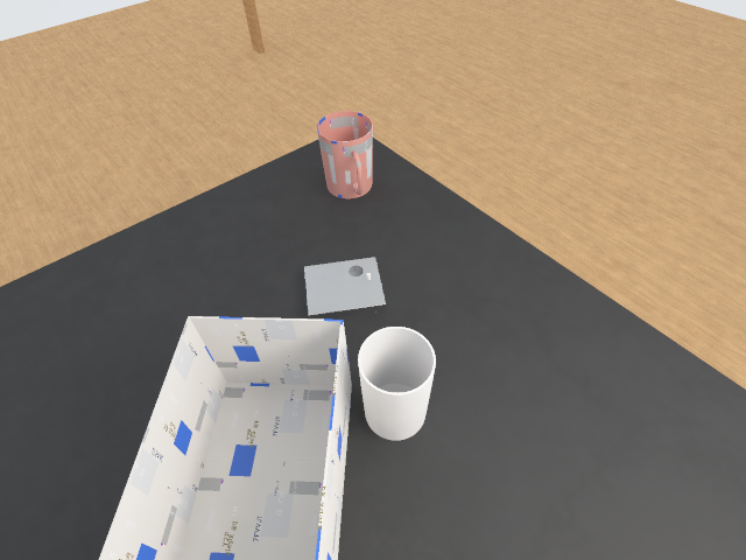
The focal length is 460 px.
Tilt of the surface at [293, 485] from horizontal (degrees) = 0
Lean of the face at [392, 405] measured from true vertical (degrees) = 1
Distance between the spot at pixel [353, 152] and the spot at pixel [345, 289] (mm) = 248
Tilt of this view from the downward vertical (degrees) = 40
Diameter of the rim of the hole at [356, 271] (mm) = 24
